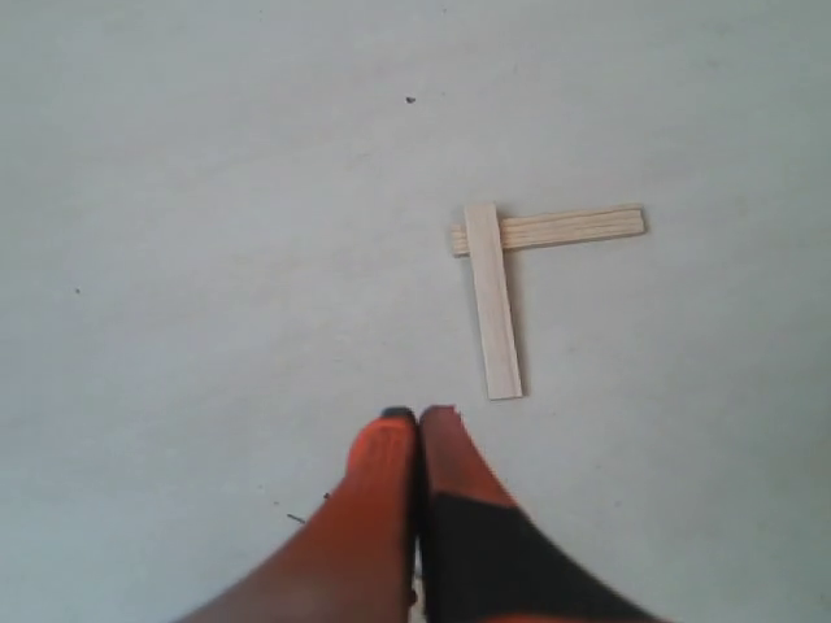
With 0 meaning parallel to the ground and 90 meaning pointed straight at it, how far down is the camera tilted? 72°
